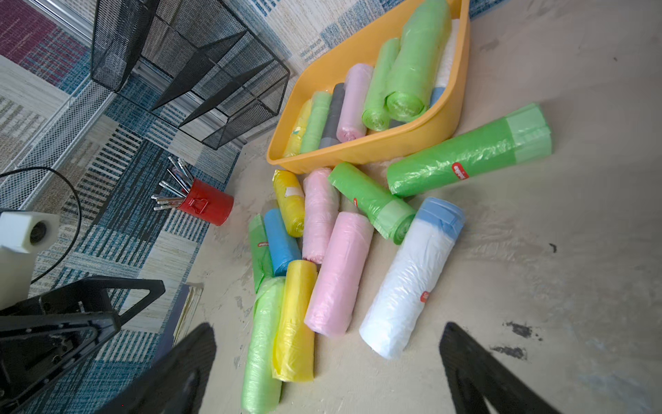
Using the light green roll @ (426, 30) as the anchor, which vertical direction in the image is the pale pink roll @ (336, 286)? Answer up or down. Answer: down
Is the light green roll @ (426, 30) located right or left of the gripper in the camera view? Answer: right
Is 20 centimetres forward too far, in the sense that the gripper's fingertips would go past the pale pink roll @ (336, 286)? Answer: Yes
